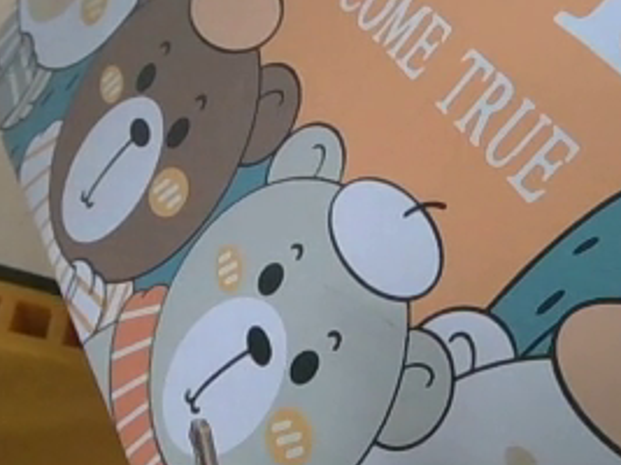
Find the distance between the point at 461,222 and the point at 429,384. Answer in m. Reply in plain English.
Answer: 0.017 meters
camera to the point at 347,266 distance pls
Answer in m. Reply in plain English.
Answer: About 0.107 meters from the camera.
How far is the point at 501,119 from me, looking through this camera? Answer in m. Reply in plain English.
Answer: That's 0.099 meters.
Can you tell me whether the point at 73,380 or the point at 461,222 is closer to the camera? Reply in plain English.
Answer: The point at 461,222 is the nearer one.
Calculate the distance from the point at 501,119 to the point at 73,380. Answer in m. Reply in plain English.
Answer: That's roughly 0.109 meters.
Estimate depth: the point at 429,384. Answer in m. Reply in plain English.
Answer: The point at 429,384 sits about 0.095 meters away.
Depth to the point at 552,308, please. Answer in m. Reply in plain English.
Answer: Approximately 0.089 meters.
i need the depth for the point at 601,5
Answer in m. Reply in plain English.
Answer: 0.094 meters or so.
